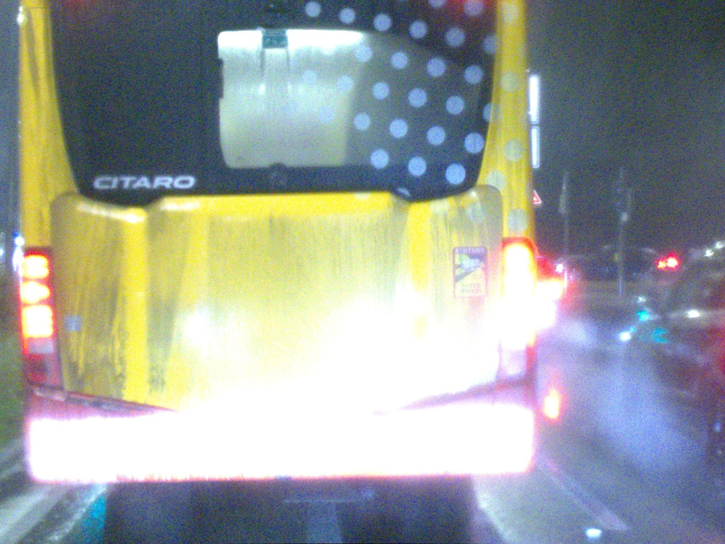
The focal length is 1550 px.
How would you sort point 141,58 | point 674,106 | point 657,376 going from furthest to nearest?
1. point 674,106
2. point 657,376
3. point 141,58

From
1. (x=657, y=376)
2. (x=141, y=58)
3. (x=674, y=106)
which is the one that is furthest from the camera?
(x=674, y=106)

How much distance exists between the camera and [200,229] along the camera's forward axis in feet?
23.3

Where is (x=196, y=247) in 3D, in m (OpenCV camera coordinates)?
(-0.76, -0.11, 7.11)

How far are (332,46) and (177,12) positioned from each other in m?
0.73

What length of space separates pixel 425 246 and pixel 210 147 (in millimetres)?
1089

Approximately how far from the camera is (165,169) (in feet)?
23.4

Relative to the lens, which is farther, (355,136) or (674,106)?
(674,106)

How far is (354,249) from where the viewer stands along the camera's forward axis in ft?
23.4

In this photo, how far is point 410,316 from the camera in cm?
715

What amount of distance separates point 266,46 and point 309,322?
4.18 ft

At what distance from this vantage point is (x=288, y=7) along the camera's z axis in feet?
23.3

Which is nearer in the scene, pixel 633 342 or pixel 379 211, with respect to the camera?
pixel 379 211

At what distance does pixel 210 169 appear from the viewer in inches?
280

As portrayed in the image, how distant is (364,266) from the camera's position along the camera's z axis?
281 inches

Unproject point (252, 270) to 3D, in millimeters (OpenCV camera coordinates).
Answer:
(-503, -6, 7103)

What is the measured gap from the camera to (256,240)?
711cm

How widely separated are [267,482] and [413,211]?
141 cm

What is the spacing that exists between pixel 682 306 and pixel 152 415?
5.01 metres

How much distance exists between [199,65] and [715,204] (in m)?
5.20

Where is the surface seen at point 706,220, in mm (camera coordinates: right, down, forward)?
(2481, -371, 11217)

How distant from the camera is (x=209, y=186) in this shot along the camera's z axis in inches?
280
